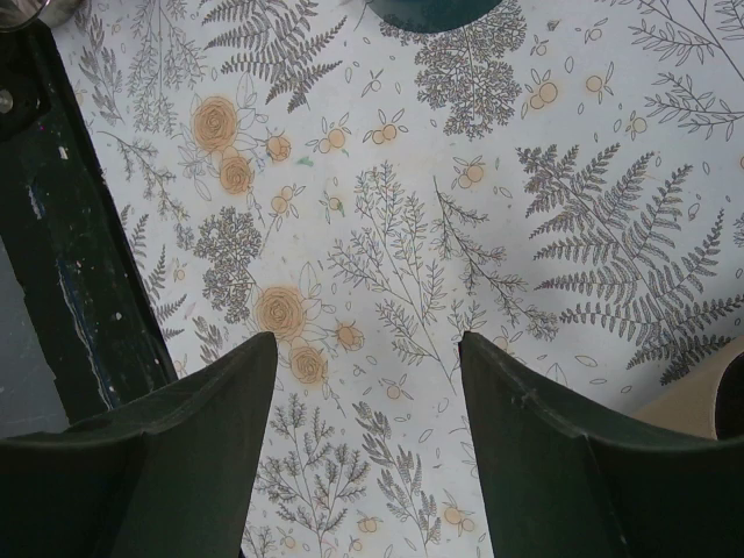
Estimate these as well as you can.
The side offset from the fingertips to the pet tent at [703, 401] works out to fourteen centimetres right.
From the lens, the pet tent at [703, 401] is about nineteen centimetres away.
